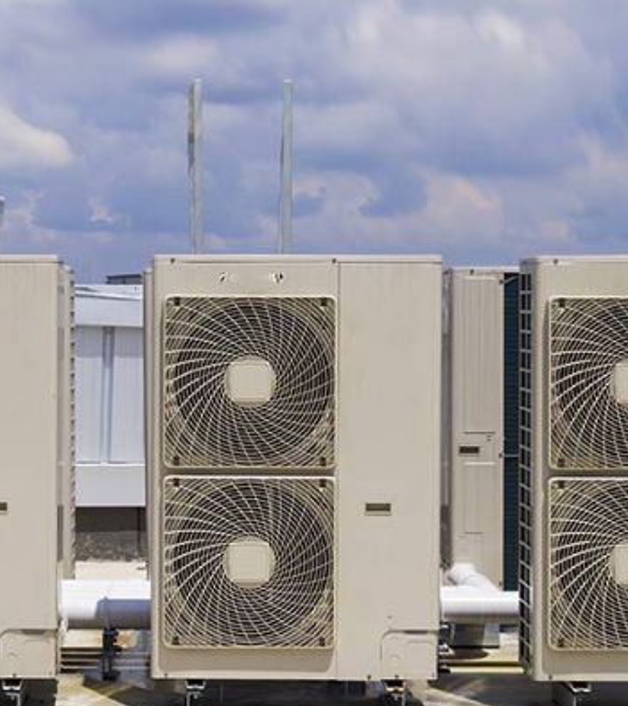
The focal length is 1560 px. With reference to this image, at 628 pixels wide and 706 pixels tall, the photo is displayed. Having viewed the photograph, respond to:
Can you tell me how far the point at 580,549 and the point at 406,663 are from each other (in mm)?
907

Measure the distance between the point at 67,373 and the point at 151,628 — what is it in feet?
4.17

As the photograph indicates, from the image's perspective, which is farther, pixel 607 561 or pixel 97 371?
pixel 97 371

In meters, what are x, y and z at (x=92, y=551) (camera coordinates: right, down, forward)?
(-2.18, 1.95, 15.30)

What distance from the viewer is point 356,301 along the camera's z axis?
22.2ft

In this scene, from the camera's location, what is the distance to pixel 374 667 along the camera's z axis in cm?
679

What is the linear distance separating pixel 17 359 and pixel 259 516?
1.25 metres

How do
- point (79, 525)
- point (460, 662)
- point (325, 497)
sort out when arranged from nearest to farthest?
point (325, 497)
point (460, 662)
point (79, 525)

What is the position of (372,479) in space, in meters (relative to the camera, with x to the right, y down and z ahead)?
(0.25, 0.55, 6.78)

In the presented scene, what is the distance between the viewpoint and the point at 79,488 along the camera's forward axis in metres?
15.4

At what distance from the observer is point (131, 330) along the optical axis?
15775 mm

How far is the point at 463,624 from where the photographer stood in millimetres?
7844

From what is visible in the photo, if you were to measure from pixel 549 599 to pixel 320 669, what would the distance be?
104 cm

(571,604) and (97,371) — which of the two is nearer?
(571,604)

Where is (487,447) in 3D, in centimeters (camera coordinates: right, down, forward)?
(102, 55, 919)

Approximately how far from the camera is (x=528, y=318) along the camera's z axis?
6.94 metres

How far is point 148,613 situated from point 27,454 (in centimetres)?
105

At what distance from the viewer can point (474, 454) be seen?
9169 millimetres

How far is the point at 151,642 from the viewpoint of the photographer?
684 cm

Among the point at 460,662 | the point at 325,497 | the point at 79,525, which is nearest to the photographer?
the point at 325,497

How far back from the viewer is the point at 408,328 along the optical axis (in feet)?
22.1

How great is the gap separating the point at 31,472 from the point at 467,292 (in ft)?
10.5

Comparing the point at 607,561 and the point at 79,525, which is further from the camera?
the point at 79,525
